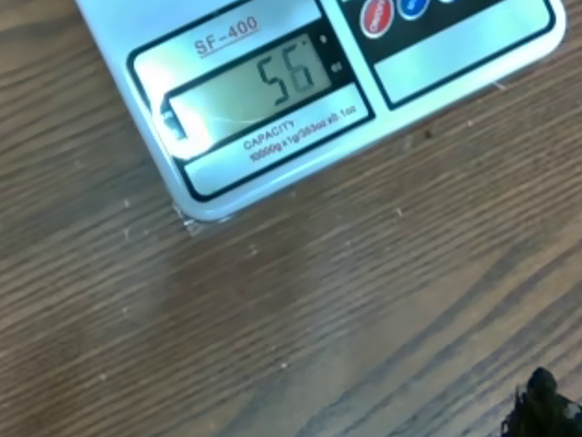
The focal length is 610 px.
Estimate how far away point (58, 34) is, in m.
0.22
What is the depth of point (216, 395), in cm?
21.2
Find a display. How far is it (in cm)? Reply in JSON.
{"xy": [227, 103], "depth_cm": 20.3}
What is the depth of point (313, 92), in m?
0.20
